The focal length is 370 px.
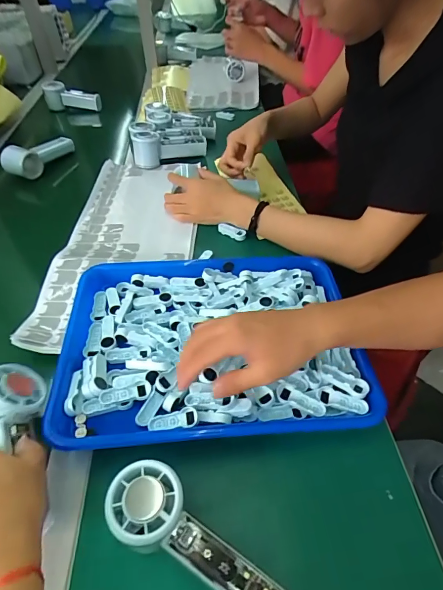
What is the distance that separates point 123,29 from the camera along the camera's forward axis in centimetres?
149.5

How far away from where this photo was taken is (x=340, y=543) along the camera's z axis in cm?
33.5

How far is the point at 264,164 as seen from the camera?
2.485 feet

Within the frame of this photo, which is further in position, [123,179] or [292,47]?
[292,47]

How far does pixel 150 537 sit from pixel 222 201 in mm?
455

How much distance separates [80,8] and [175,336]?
5.215ft

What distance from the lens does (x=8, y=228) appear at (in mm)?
1102

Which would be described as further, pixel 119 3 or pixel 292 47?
pixel 119 3

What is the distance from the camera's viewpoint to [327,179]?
1195mm

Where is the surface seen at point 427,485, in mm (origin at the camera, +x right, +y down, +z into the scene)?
(231, 214, 417)

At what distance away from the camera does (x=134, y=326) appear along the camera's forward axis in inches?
17.57

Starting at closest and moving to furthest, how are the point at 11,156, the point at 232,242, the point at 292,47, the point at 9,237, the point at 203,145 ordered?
the point at 232,242
the point at 11,156
the point at 203,145
the point at 9,237
the point at 292,47

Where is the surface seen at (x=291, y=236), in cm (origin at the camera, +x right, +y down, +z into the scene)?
(10.5, -8.8, 56.0)

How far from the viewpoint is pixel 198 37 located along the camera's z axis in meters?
1.360

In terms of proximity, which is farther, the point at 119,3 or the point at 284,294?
the point at 119,3

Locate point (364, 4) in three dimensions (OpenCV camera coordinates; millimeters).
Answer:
(172, -349, 448)

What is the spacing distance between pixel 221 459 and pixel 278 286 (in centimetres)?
22.5

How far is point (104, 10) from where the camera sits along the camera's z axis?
57.24 inches

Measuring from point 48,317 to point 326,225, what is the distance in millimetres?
398

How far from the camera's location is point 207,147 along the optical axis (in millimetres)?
816

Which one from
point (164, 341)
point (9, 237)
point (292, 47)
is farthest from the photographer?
point (292, 47)

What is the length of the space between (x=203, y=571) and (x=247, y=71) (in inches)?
49.49

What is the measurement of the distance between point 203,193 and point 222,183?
0.033 m
